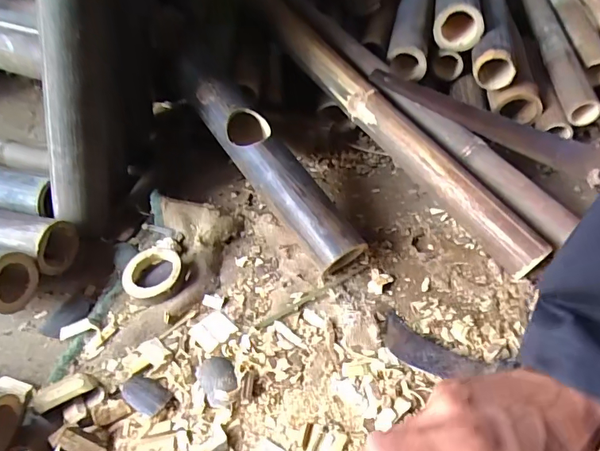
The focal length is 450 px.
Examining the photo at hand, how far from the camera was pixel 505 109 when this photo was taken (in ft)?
2.55

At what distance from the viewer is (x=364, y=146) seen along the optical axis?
2.580 feet

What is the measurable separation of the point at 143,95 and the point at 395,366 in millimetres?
648

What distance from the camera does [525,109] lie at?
76.8cm

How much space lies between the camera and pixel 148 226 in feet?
2.19

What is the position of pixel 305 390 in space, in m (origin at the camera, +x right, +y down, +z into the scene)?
(0.007, 0.183, 0.505)

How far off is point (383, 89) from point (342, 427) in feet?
1.54

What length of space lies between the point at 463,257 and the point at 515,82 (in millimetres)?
326

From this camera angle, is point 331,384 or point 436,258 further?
point 436,258

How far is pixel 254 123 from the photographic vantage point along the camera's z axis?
0.66 metres

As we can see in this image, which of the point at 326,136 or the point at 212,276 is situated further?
the point at 326,136

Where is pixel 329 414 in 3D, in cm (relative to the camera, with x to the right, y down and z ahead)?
(3.2, 20.2, 48.7)

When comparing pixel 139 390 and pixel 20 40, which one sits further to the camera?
pixel 20 40

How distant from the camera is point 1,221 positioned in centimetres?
57.8

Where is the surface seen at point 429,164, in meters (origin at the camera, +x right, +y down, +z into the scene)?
(0.178, -0.083, 0.622)

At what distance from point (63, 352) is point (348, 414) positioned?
33.5 cm

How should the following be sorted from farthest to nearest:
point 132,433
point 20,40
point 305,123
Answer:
point 305,123, point 20,40, point 132,433

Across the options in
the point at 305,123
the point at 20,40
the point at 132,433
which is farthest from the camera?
the point at 305,123

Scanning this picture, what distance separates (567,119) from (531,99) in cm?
6.3

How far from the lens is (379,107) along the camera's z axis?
0.66 meters

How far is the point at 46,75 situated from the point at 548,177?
0.72m

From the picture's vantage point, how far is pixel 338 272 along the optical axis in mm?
604

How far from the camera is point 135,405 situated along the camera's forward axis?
48.2 cm
